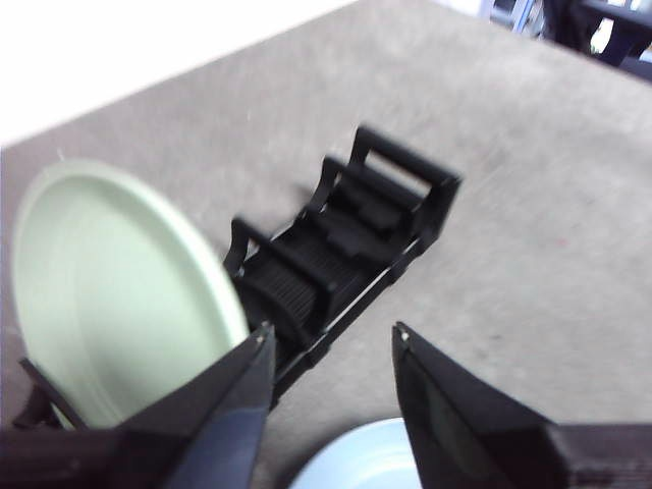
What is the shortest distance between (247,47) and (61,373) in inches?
21.88

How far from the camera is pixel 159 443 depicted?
0.062 m

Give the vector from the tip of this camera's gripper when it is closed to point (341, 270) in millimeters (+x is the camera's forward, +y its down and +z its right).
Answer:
(299, -3, 8)

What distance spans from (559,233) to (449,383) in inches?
18.26

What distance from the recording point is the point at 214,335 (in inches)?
8.66

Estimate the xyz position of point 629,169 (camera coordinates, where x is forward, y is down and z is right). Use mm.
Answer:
(593, -97, 377)

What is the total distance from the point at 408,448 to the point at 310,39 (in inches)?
25.10

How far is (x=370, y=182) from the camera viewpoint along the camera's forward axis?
1.357 feet

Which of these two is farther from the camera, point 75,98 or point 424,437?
point 75,98

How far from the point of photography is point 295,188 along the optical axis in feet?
1.669

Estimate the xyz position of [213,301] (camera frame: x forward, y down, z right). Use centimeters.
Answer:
(20.3, 2.4, -5.3)

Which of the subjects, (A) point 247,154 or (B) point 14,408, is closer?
(B) point 14,408

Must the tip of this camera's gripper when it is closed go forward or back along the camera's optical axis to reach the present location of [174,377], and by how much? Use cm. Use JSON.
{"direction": "forward", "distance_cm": 13.3}

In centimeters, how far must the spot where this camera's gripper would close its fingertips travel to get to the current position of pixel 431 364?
3.8

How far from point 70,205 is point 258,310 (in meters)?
0.161

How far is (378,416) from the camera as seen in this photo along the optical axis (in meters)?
0.350

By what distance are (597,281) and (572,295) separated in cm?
3.8

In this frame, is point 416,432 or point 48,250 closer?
point 416,432

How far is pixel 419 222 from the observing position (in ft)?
1.478

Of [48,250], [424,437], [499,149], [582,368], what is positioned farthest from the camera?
[499,149]

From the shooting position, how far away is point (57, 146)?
51.1cm

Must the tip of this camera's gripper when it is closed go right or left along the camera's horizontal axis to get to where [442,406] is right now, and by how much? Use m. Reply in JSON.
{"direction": "right", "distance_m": 0.021}

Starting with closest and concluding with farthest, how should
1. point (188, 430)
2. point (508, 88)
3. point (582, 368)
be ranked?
1. point (188, 430)
2. point (582, 368)
3. point (508, 88)

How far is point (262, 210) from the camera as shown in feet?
1.580

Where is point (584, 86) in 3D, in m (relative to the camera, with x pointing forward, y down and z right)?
(0.731, -0.251, 0.394)

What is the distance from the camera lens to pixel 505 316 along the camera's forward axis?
1.378 ft

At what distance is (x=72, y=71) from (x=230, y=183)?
0.223m
